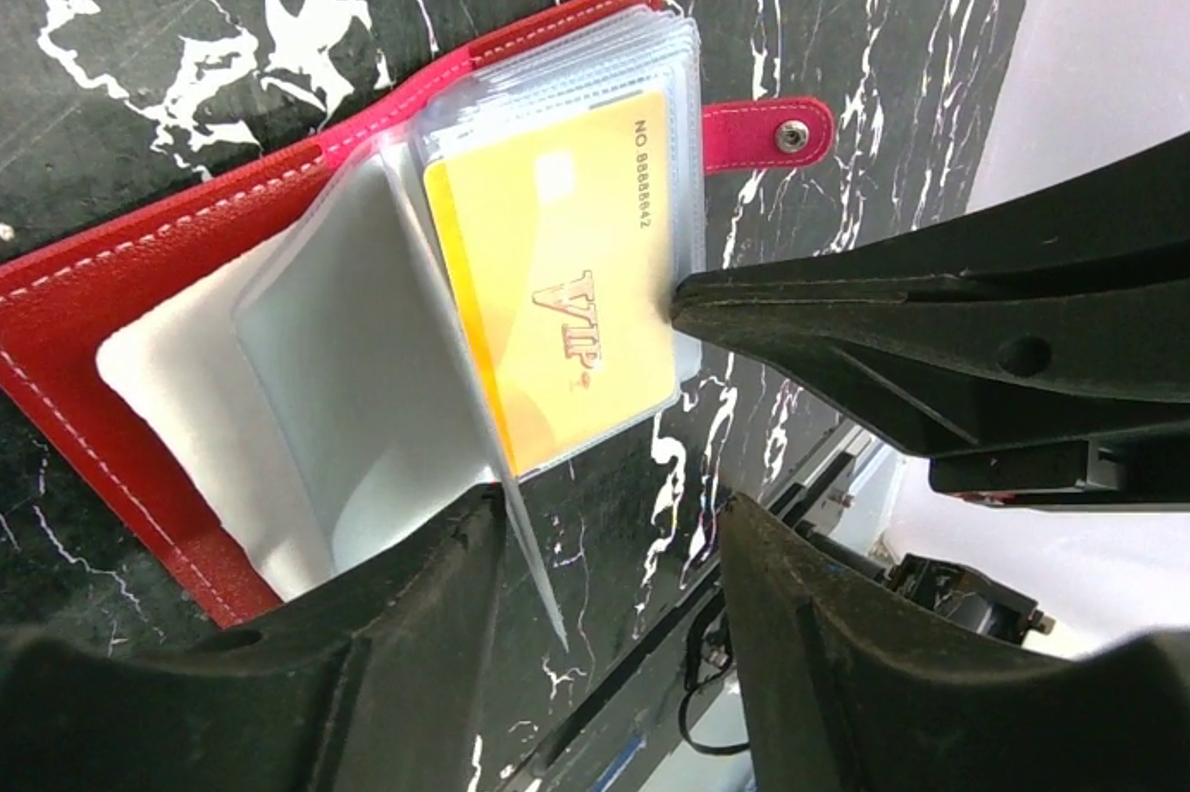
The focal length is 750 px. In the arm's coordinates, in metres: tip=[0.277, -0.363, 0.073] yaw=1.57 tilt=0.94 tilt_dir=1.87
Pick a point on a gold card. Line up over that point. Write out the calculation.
Gold card: at (550, 202)
Where the gripper would land: (459, 423)
Gap right in the image: about 0.023 m
Gap up in the image: about 0.048 m
Image right, in the arm's axes = (cos(yaw), sin(yaw)) = (cos(1.57), sin(1.57)) = (0.001, 1.000)
Image up, in the arm's axes = (-sin(yaw), cos(yaw)) = (-1.000, 0.001)
Move = gap right * image right + gap up * image up = 0.023 * (0.001, 1.000) + 0.048 * (-1.000, 0.001) = (-0.048, 0.023) m
New position = tip + move = (0.277, -0.363) + (-0.048, 0.023) = (0.229, -0.340) m
Length of the move = sqrt((-0.048)^2 + 0.023^2) = 0.053 m
Already lined up (within 0.02 m)? 0.053 >= 0.02, so no
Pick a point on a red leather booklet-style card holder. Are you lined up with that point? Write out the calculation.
Red leather booklet-style card holder: at (33, 314)
Where the gripper would land: (459, 423)
Gap right in the image: about -0.062 m
Gap up in the image: about 0.051 m
Image right, in the arm's axes = (cos(yaw), sin(yaw)) = (cos(1.57), sin(1.57)) = (0.001, 1.000)
Image up, in the arm's axes = (-sin(yaw), cos(yaw)) = (-1.000, 0.001)
Move = gap right * image right + gap up * image up = -0.062 * (0.001, 1.000) + 0.051 * (-1.000, 0.001) = (-0.051, -0.062) m
New position = tip + move = (0.277, -0.363) + (-0.051, -0.062) = (0.226, -0.425) m
Length of the move = sqrt((-0.051)^2 + (-0.062)^2) = 0.080 m
Lined up (within 0.02 m)? 0.080 >= 0.02, so no
